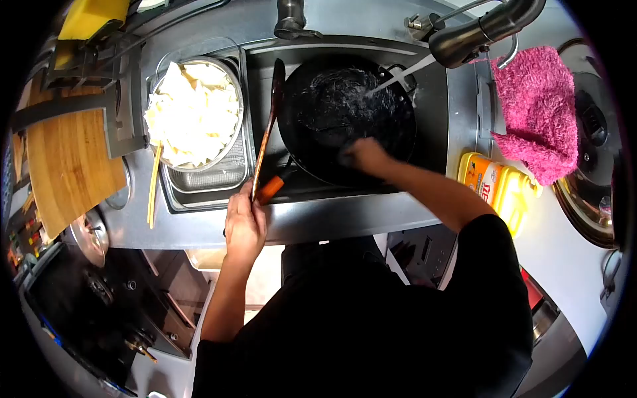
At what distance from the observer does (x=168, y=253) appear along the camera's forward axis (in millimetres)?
922

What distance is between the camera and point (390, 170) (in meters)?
0.39

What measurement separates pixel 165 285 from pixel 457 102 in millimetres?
1492

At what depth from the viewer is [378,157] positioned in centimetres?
40.7

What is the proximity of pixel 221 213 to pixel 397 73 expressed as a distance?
25.63 inches

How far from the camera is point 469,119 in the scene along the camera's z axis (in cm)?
38.5

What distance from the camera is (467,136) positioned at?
0.40 metres

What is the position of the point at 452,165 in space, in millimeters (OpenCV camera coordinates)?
(349, -90, 429)

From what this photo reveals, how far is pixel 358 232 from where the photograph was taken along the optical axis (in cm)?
63.9

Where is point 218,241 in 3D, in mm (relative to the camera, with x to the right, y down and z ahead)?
(-241, 100, 462)

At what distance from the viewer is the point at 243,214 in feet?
1.09

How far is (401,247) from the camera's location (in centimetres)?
139.8

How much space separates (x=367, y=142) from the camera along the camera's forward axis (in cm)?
44.1

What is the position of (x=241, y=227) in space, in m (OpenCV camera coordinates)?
(-0.126, 0.045, 0.331)

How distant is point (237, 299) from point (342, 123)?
1.671 feet
